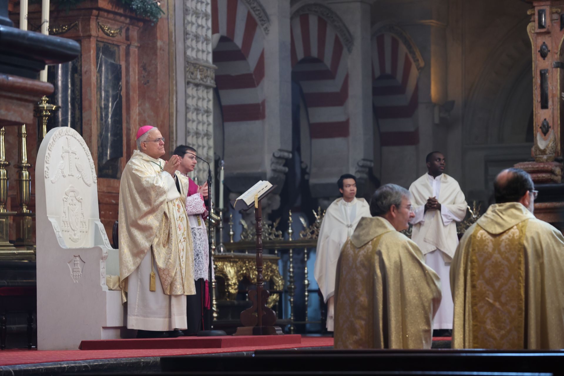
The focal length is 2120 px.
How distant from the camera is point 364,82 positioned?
31.9 metres

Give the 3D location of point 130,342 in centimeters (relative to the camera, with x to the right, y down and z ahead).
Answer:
(-109, 112, 1530)

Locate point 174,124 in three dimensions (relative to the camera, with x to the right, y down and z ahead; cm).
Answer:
(-108, -64, 2128)

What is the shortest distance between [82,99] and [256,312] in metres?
2.87

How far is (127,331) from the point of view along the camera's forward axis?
16.7m

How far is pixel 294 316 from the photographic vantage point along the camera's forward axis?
25.7 m

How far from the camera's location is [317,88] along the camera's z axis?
3198 centimetres

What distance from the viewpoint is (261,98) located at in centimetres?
2803

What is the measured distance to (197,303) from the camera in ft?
57.4

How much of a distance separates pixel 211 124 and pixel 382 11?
1291 cm

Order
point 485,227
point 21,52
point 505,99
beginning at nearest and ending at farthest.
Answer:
point 21,52 < point 485,227 < point 505,99

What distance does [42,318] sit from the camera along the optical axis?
16.2 metres

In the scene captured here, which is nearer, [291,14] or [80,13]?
[80,13]

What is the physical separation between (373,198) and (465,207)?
10.2 m

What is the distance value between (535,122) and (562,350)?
1151cm

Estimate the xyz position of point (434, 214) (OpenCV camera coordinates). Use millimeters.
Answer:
(1492, 261, 20797)

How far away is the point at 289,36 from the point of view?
28312mm

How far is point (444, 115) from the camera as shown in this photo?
3594 cm

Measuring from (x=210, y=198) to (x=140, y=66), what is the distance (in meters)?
4.39

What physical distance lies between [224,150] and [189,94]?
6.44 metres

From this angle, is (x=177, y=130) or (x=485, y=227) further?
(x=177, y=130)

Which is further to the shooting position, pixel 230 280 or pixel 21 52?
pixel 230 280

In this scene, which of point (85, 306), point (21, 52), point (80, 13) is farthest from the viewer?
point (80, 13)
